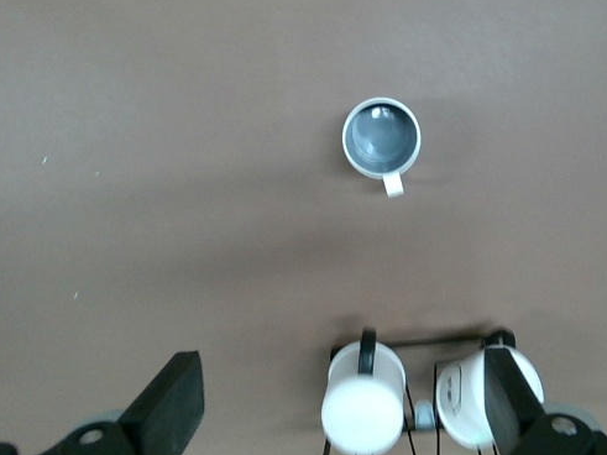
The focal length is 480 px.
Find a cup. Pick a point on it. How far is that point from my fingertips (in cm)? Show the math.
Where the fingertips would meet: pixel (343, 357), depth ≈ 16.4 cm
Cup: pixel (362, 413), depth ≈ 48.7 cm
Ahead = object depth - fingertip depth = 48.7 - 16.4 = 32.3 cm
Right of the fingertips ≈ -0.2 cm
Down from the fingertips ≈ 17.6 cm
Distance = √(ahead² + right² + down²) = √(32.3² + (-0.2)² + 17.6²) = 36.8 cm
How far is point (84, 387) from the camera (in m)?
0.665
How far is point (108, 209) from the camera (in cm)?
62.0
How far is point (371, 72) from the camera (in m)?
0.583
